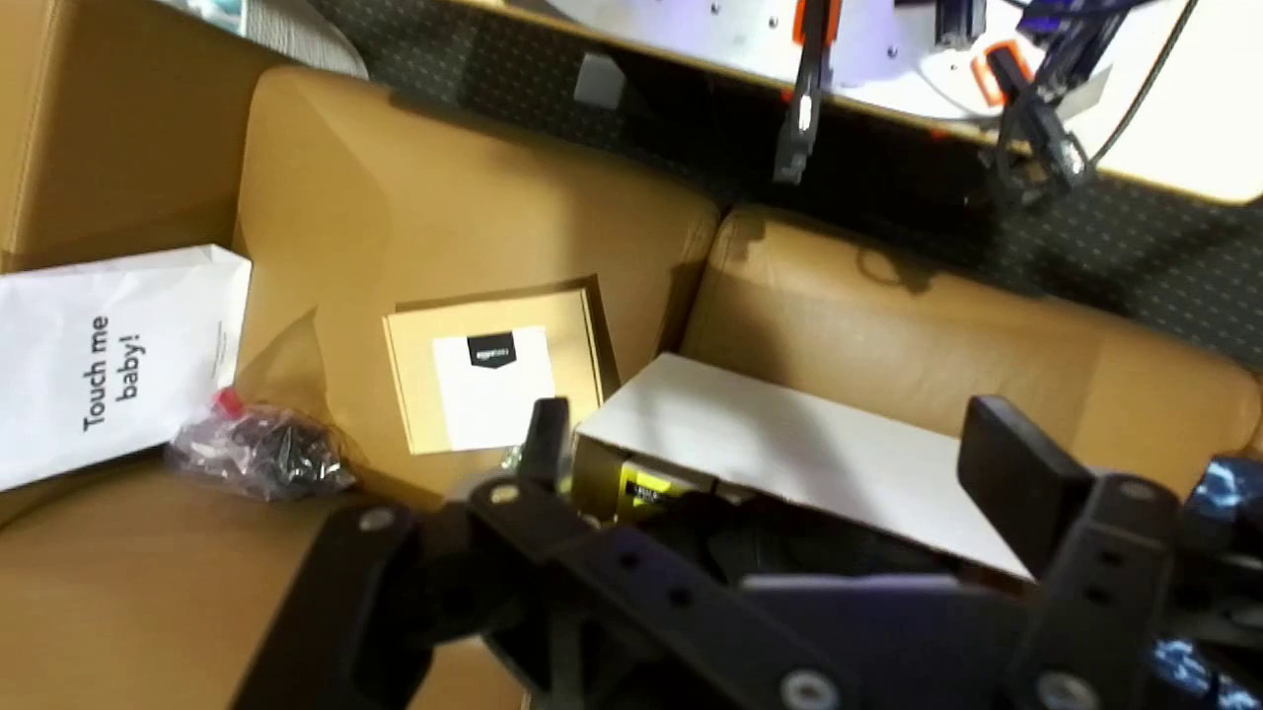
Based on this photo, what's the distance between the yellow package seen at (646, 487) and the flat cardboard box seen at (572, 345) in cm? Leave out the unit.

17.2

Teleop here, how wide is the flat cardboard box seen at (572, 345) so I can set the jaws in cm? Leave out the unit.

17.3

Looking at the picture, what's the actual width of the plastic bag seen at (265, 453) in cm? Leave out the unit.

11.2

Kindly provide the distance between the white paper bag seen at (117, 355) and the plastic bag seen at (265, 453). Answer in cm. Leave out the unit.

18.6

